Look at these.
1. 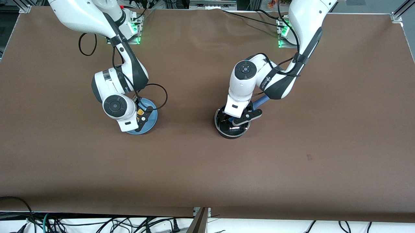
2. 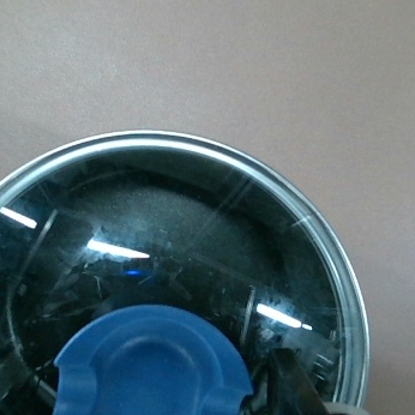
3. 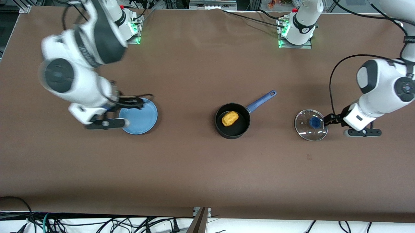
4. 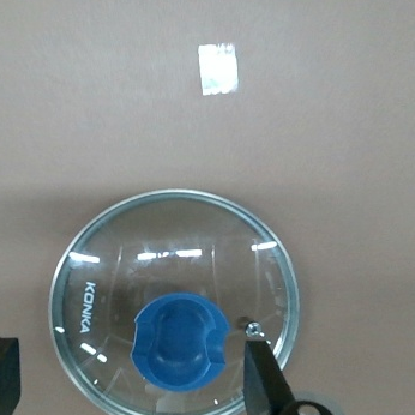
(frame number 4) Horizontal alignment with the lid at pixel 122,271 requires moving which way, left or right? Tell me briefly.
The lid at pixel 122,271? left.
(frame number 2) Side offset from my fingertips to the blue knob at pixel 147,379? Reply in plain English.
Roughly 0.6 cm to the right for the blue knob at pixel 147,379.
